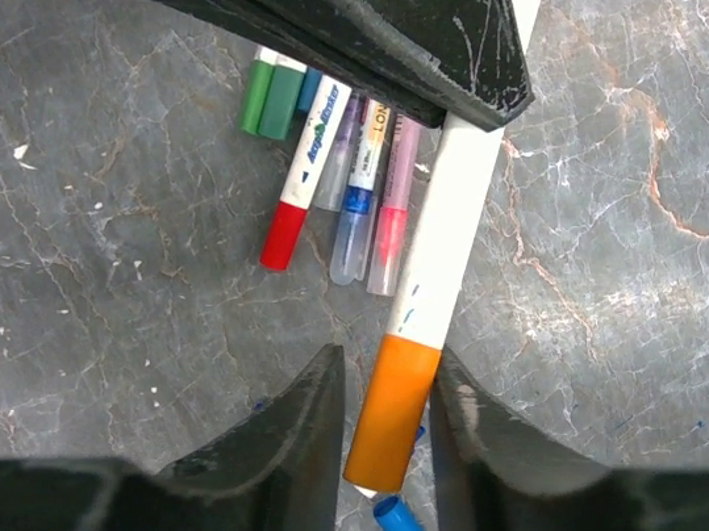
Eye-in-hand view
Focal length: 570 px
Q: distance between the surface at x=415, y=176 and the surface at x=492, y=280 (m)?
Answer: around 0.059 m
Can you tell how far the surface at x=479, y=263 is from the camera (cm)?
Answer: around 25.6 cm
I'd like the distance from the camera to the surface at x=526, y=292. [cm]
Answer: around 25.6 cm
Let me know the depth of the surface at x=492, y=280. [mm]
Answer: around 257 mm
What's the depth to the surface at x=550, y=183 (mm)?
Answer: around 250 mm
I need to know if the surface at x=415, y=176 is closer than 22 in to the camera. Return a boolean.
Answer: true
